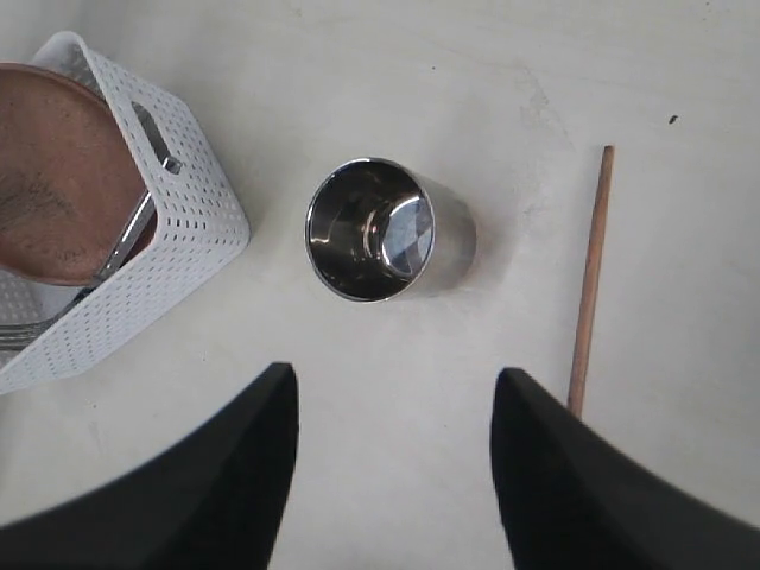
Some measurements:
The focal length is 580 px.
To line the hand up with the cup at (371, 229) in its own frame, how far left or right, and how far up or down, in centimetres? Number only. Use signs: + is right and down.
[-0.4, 2.3]
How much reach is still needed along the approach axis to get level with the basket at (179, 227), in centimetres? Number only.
22.2
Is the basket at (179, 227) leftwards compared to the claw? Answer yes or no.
yes
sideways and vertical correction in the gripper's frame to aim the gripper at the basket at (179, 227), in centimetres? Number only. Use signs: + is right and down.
[-11.3, 2.6]
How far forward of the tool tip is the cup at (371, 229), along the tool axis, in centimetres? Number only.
20.7
